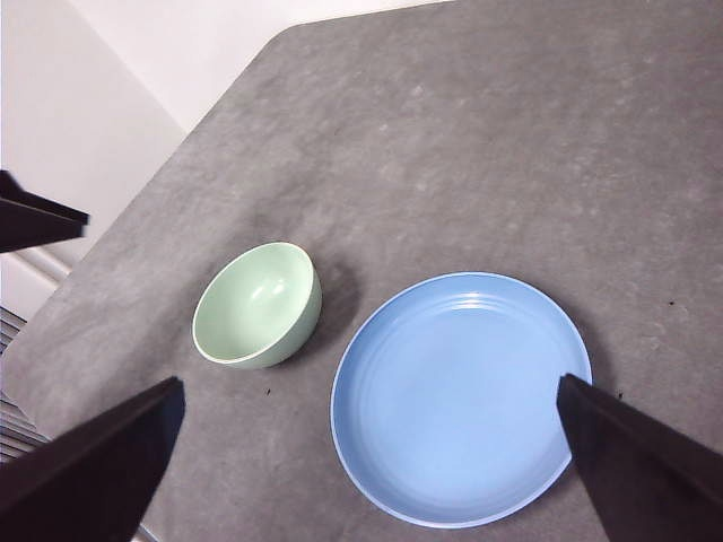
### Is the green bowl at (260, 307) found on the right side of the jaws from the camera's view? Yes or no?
no

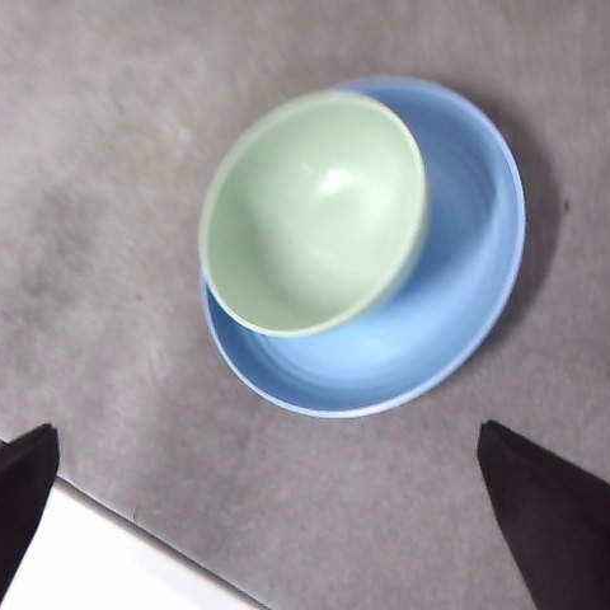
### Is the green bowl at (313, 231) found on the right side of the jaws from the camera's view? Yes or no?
yes

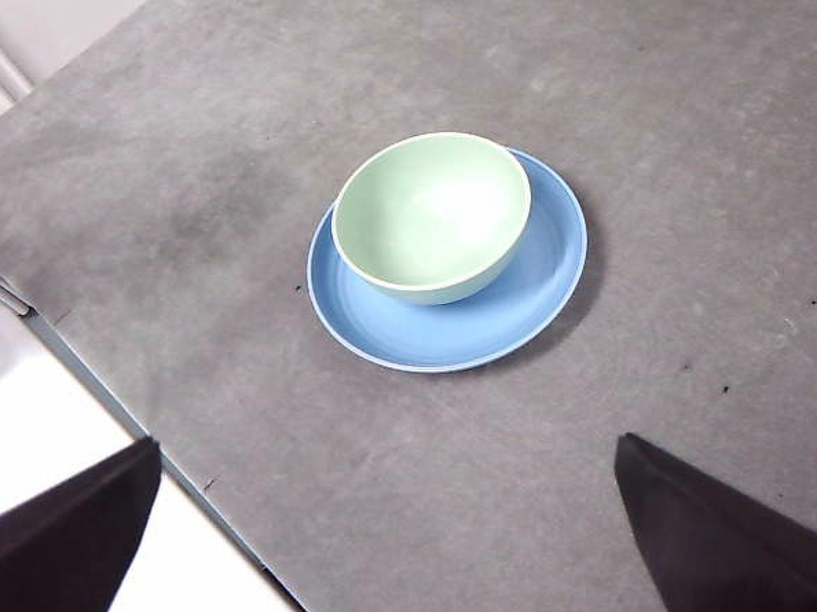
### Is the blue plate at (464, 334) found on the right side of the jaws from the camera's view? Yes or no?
yes

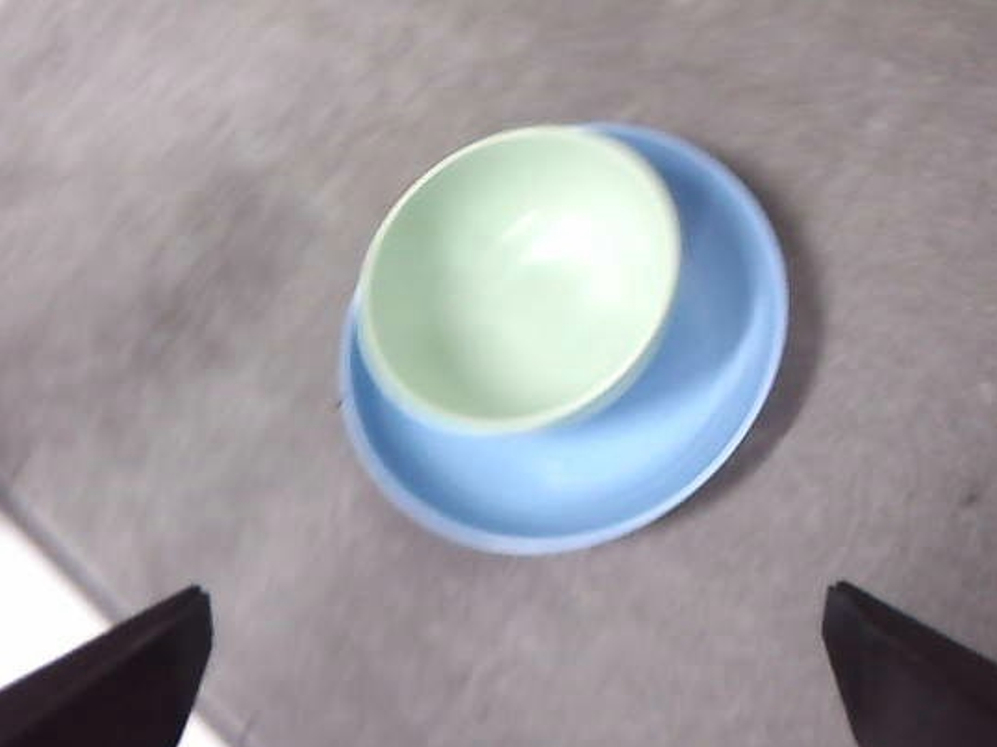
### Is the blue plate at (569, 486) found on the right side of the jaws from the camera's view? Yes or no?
yes

